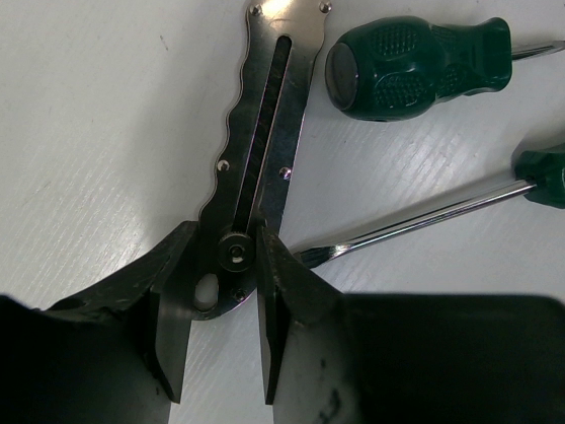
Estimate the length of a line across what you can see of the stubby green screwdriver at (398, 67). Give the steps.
Physical size ≈ 6.2 cm
Edge pixels: (327, 90), (510, 33)
Apparent size = sqrt((510 - 327)^2 + (90 - 33)^2) = 192 px
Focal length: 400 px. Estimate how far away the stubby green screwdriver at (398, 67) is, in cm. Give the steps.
Distance from the camera = focal length * physical size / apparent size = 400 * 6.2 / 192 = 12.9 cm
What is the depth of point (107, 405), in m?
0.06
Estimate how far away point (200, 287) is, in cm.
15.6
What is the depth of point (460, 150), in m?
0.16
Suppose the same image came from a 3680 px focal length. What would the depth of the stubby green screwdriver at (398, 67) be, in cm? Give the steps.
Distance from the camera = focal length * physical size / apparent size = 3680 * 6.2 / 192 = 118.8 cm
